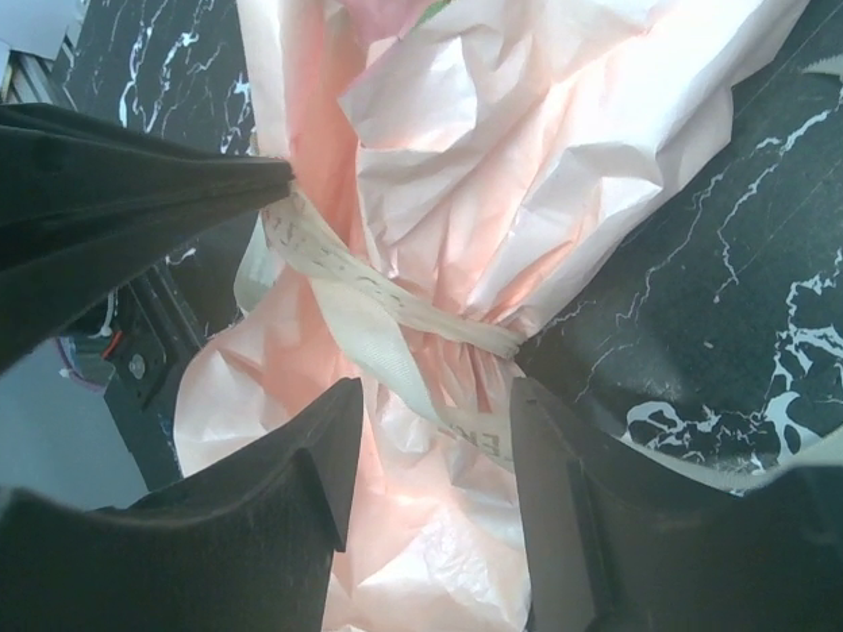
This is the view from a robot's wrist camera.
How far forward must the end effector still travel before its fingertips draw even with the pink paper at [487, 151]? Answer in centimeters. 8 cm
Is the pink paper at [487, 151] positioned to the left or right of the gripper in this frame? Right
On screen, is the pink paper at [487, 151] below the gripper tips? No
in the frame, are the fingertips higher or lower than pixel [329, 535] Higher
